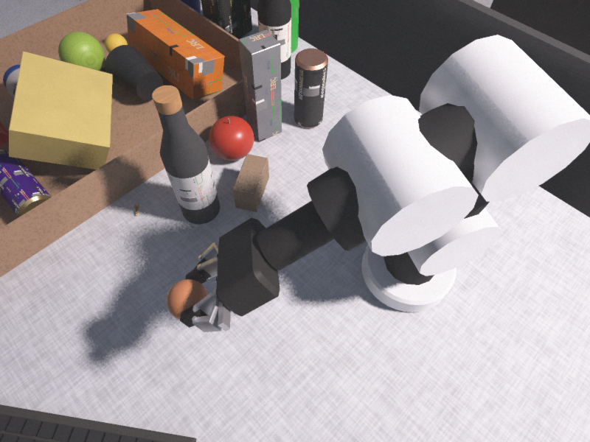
the can at pixel (19, 185) depth from viewpoint ... 24.4 inches
sensor-to-box at pixel (60, 113) distance ... 24.6 inches
depth of pixel (212, 130) ... 26.9 inches
